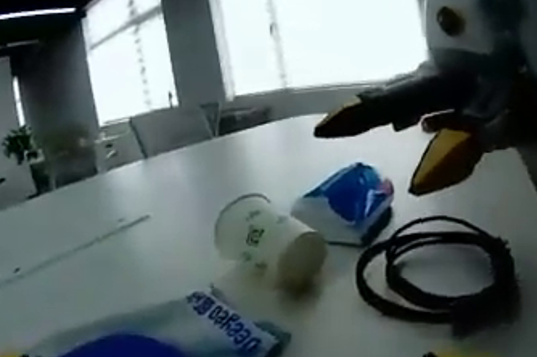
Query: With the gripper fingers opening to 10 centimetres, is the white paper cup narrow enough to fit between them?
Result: yes
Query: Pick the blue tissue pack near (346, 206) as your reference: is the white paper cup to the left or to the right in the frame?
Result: left
